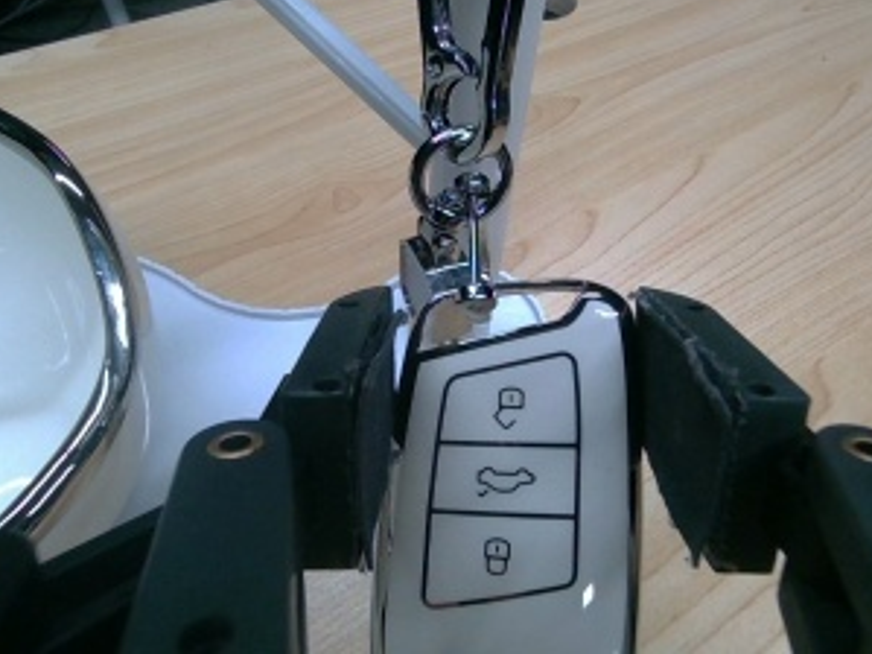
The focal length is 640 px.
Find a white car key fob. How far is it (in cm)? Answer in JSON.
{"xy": [505, 573], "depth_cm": 8.3}
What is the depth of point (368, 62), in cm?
13.5
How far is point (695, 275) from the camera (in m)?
0.231
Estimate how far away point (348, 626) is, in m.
0.156
